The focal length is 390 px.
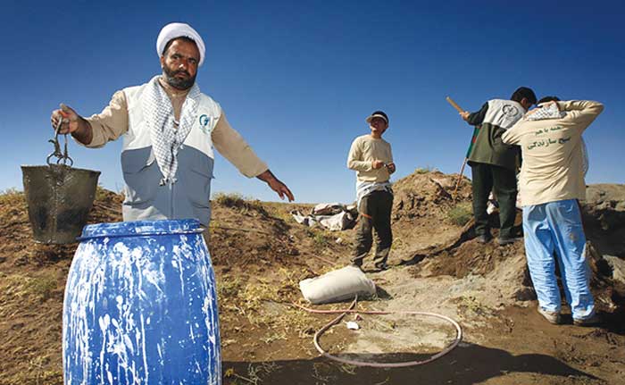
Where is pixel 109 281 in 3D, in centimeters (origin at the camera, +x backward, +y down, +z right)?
(-144, 33, -75)

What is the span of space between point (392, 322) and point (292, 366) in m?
1.31

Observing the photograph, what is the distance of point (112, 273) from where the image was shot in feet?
4.75

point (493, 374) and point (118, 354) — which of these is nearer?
point (118, 354)

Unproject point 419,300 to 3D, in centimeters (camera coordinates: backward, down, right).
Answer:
(-467, 130, 129)

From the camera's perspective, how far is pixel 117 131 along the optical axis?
230cm

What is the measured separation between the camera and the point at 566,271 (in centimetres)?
402

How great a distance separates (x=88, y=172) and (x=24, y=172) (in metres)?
0.29

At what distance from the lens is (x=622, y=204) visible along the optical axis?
6809 mm

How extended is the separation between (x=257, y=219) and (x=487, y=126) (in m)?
5.61

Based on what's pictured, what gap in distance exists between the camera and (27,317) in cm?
394

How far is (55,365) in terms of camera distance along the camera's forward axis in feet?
10.1

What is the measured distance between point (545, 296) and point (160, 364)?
4000mm

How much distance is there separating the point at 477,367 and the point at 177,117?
9.65 ft

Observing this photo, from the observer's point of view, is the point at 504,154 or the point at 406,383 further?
the point at 504,154

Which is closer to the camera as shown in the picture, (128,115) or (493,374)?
(128,115)

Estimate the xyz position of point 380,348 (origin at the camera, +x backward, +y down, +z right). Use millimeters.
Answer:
(-3443, 1389, 607)

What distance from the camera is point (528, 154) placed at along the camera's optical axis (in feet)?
14.0

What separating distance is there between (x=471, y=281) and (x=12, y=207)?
24.2 ft

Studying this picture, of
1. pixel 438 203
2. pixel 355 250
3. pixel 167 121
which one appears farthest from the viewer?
pixel 438 203

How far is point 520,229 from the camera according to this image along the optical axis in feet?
18.4

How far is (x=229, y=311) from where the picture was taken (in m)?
4.39

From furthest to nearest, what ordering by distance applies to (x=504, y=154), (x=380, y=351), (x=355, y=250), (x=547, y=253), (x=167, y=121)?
(x=355, y=250) → (x=504, y=154) → (x=547, y=253) → (x=380, y=351) → (x=167, y=121)
